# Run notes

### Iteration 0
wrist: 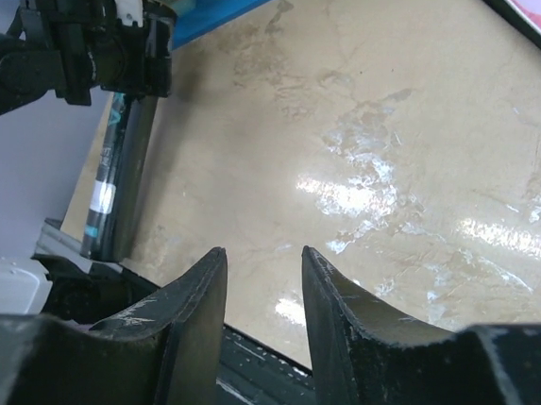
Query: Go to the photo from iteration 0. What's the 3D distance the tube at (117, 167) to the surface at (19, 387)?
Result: approximately 542 millimetres
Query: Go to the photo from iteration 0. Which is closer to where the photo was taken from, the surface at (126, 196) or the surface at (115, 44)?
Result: the surface at (115, 44)

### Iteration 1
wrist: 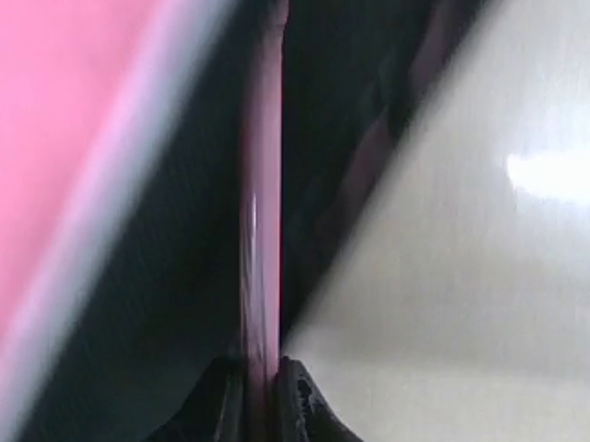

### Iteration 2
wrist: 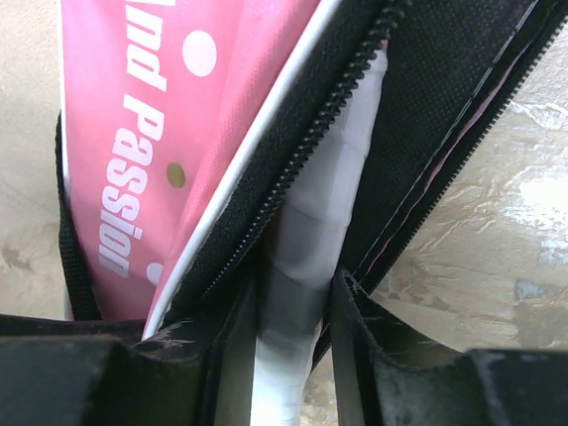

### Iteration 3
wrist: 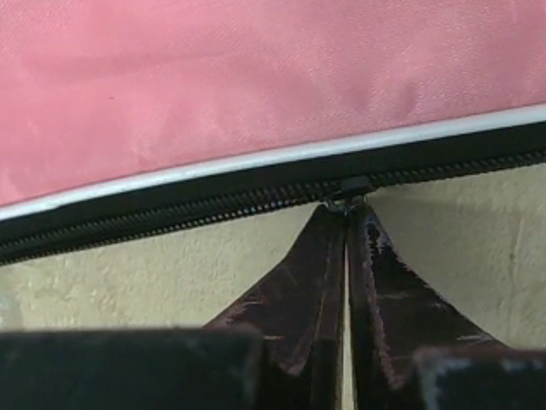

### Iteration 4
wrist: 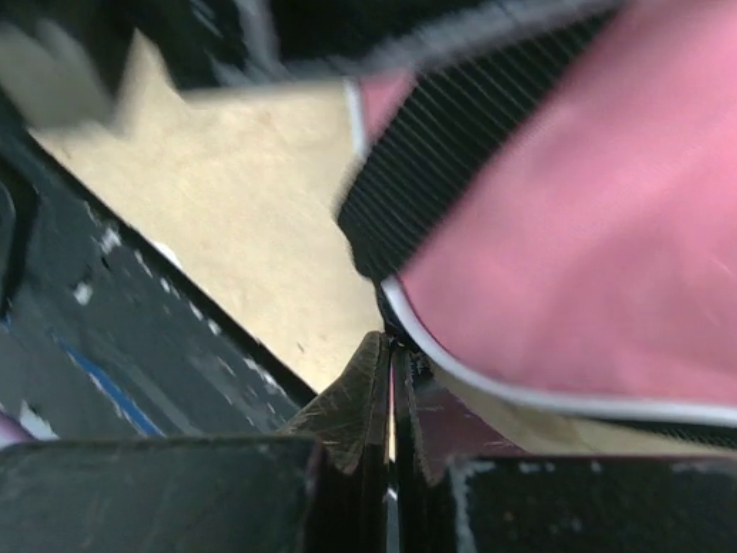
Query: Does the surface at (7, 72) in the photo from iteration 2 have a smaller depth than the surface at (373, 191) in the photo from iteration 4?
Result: no
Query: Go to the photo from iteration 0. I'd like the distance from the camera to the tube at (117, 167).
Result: approximately 530 millimetres
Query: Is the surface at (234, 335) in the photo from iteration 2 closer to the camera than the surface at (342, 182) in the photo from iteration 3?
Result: yes
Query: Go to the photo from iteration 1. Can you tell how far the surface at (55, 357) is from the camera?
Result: approximately 150 millimetres
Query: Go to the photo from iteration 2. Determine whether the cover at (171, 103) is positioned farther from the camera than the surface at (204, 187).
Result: yes
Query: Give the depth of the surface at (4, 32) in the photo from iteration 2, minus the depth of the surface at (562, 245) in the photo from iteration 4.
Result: 50 millimetres
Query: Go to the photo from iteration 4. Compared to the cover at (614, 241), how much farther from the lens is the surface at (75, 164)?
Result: approximately 87 millimetres
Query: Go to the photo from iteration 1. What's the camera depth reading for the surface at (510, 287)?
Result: approximately 156 millimetres
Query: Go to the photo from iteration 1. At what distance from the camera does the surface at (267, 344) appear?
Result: approximately 138 millimetres
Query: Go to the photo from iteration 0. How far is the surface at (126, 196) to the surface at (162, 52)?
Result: approximately 210 millimetres
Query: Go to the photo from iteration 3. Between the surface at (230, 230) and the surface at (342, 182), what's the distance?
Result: approximately 35 millimetres
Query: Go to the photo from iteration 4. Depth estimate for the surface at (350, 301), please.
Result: approximately 157 millimetres
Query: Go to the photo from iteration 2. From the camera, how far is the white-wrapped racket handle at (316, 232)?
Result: approximately 119 millimetres
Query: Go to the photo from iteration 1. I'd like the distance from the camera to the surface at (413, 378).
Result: approximately 168 millimetres
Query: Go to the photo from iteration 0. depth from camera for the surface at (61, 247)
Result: approximately 689 millimetres
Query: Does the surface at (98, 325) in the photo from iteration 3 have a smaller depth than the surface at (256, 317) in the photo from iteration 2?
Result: no
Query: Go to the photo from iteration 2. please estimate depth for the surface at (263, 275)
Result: approximately 130 millimetres
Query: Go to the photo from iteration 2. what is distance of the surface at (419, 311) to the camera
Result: approximately 147 millimetres
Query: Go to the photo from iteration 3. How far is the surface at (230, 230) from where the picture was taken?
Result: approximately 163 millimetres
